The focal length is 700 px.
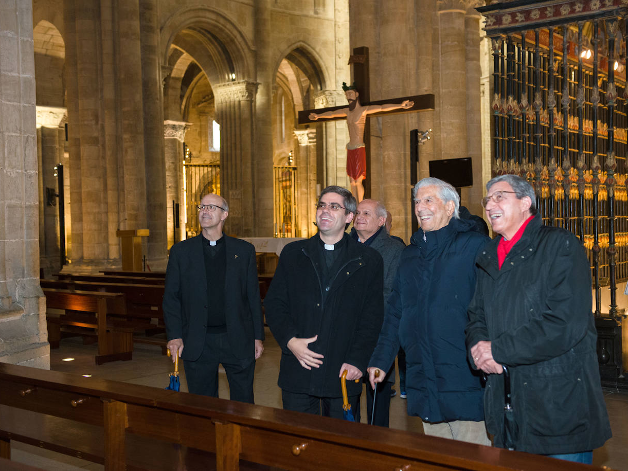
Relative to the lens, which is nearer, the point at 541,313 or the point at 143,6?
the point at 541,313

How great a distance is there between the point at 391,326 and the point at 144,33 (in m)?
14.3

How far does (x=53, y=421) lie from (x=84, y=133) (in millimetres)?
11448

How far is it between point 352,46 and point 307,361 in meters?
8.75

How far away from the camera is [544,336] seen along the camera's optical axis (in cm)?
236

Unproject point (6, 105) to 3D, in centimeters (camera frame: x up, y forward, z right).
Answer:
(94, 512, -223)

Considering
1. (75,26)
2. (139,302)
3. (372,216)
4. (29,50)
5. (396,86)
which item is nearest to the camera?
(372,216)

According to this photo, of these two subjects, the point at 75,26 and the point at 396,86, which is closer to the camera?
the point at 396,86

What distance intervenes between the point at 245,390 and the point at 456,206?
5.60 ft

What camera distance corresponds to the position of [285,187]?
24.7 m

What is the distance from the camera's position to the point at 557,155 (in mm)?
14216

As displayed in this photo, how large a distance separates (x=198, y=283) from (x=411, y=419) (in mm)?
2003

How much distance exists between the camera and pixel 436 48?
496 inches

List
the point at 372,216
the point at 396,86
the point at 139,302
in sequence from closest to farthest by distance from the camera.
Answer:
the point at 372,216 → the point at 139,302 → the point at 396,86

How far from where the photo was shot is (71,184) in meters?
15.3

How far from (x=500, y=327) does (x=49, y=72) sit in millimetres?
18636

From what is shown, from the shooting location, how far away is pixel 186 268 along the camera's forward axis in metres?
3.97

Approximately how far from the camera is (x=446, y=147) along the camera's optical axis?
11.8 meters

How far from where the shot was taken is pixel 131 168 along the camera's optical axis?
49.4ft

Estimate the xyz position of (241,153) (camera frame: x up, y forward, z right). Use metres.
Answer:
(2.30, 19.71, -2.03)

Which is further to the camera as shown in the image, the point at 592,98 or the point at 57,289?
the point at 57,289

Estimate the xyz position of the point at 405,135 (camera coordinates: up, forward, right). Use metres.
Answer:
(1.57, 10.98, 1.43)

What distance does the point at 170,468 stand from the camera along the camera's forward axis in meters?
3.12
